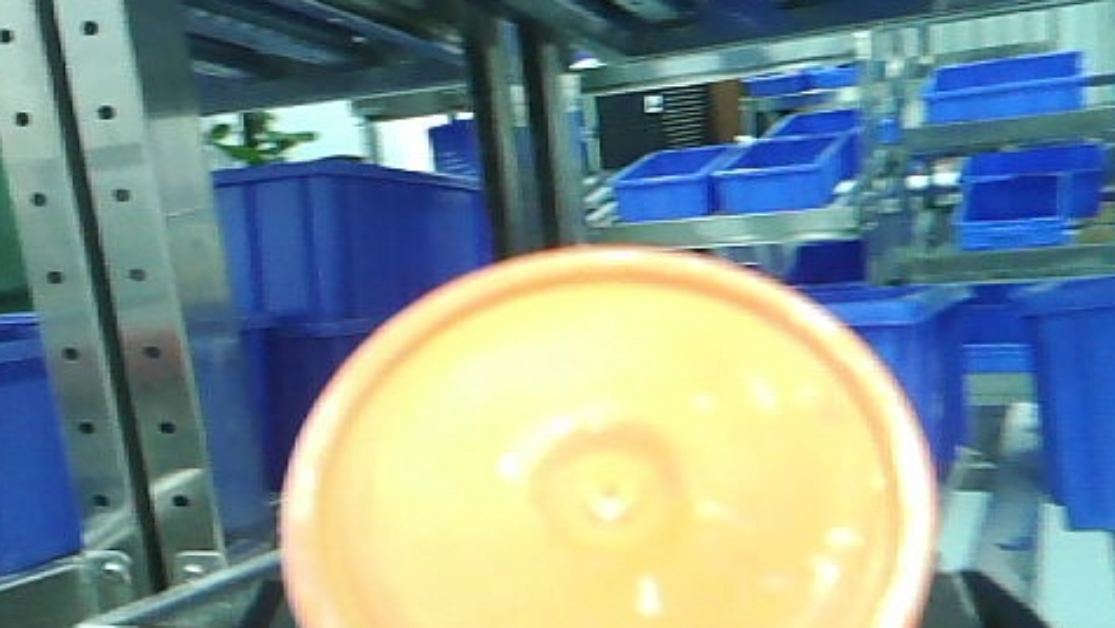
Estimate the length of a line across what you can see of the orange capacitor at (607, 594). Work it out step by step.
True size ≈ 4.3 cm
Endpoints: (289, 594), (924, 594)
Size in the image = 924 - 289 = 635 px
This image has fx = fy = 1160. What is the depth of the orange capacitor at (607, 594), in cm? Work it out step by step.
Depth = focal length × true size / size in the image = 1160 × 4.3 / 635 = 7.9 cm
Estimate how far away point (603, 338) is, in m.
0.091
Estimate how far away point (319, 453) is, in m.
0.086
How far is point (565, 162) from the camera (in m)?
1.278
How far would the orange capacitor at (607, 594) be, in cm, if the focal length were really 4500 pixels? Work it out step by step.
Depth = focal length × true size / size in the image = 4500 × 4.3 / 635 = 30.5 cm
